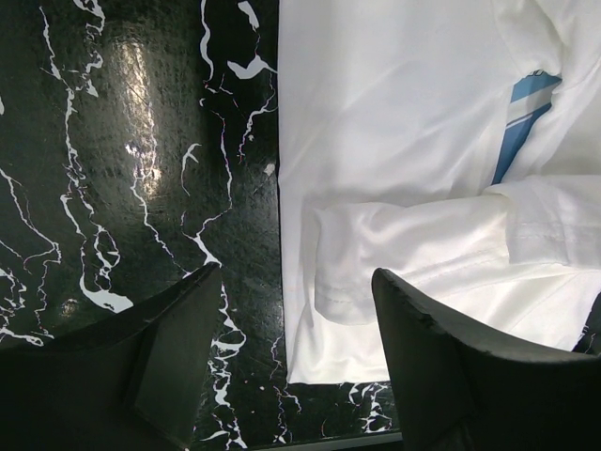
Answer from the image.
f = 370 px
Input: How big is the gap between the gripper tips and the white t-shirt at <395, 86>? In cm, please. Digits only.
Output: 9.7
